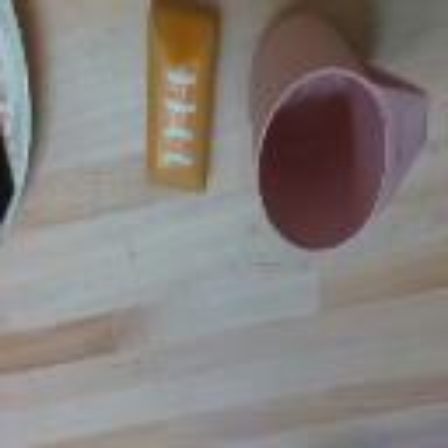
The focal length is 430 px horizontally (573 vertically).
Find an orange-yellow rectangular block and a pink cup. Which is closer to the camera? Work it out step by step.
Orange-yellow rectangular block: pixel (180, 92), depth ≈ 29.2 cm
Pink cup: pixel (323, 148), depth ≈ 32.3 cm
Comparison: 29.2 < 32.3
Closer: orange-yellow rectangular block
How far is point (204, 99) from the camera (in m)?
0.299
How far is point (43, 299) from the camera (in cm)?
37.2
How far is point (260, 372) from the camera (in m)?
0.411
